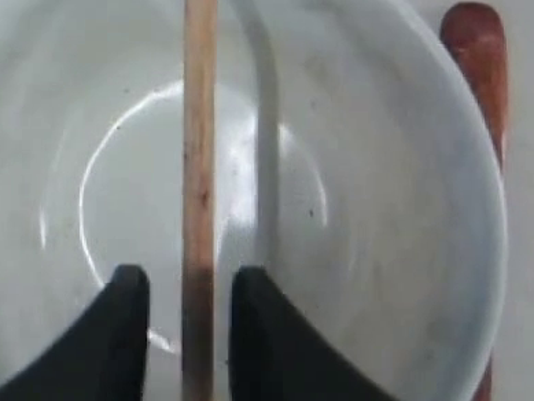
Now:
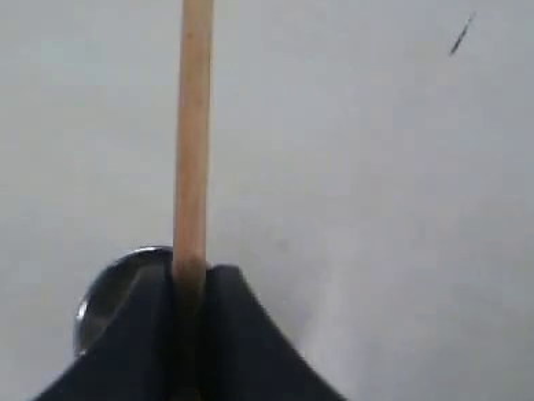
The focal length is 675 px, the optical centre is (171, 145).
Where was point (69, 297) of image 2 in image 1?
out of view
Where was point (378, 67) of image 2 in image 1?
out of view
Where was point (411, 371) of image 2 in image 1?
out of view
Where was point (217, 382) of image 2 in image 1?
on the gripper
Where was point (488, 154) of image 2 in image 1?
out of view
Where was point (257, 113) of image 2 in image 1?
out of view
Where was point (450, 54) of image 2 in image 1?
out of view
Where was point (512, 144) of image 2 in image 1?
out of view
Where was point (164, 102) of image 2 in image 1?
out of view
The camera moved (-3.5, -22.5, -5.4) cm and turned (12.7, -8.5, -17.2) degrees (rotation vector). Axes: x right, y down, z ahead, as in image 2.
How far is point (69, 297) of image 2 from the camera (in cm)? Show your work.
In image 1: out of view, so can't triangulate
Depth ≈ 35.2 cm
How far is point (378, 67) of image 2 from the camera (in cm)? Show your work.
In image 1: out of view, so can't triangulate
Depth ≈ 34.7 cm
